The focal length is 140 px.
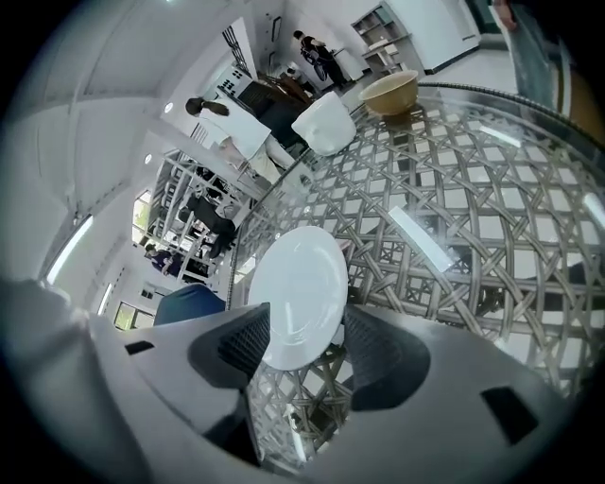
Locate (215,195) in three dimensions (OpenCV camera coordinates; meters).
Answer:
(-1.545, -0.704, 2.141)

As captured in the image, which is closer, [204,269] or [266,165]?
[266,165]

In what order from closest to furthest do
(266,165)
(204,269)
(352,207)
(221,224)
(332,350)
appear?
1. (332,350)
2. (352,207)
3. (266,165)
4. (221,224)
5. (204,269)

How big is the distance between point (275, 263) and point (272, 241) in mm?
111

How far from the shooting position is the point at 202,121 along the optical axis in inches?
35.53

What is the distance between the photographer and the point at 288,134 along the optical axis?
1.860 meters

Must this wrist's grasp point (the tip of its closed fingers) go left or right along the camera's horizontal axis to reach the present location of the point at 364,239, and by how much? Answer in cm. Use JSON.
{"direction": "right", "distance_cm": 7.0}

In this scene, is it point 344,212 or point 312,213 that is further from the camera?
point 312,213

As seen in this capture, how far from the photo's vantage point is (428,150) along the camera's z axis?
0.128 m

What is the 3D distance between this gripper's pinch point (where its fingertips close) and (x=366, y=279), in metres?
0.069

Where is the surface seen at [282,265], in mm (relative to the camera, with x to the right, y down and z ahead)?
(-28, 33, 161)

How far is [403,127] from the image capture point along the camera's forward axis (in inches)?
6.73

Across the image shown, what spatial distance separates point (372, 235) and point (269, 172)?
4.894 ft

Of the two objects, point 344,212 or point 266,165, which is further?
point 266,165

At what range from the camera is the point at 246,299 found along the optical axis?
25.0 centimetres

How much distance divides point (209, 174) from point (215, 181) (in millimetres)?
235

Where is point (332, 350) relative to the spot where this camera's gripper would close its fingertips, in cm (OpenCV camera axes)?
(3.2, 5.5, 0.7)

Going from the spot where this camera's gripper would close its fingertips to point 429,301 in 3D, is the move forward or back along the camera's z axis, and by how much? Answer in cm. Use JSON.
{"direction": "back", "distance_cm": 2.4}

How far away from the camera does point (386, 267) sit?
0.120m

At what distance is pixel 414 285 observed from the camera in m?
0.096

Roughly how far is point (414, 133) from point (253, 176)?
11.081 ft

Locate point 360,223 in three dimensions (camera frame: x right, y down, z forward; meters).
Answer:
(0.064, -0.015, 0.162)

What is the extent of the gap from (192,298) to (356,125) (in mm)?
992

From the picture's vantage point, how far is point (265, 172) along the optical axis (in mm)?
1387

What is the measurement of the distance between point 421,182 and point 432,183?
13 mm

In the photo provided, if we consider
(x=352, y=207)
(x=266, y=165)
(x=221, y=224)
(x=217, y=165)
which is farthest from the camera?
(x=217, y=165)

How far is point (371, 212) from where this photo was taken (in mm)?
158
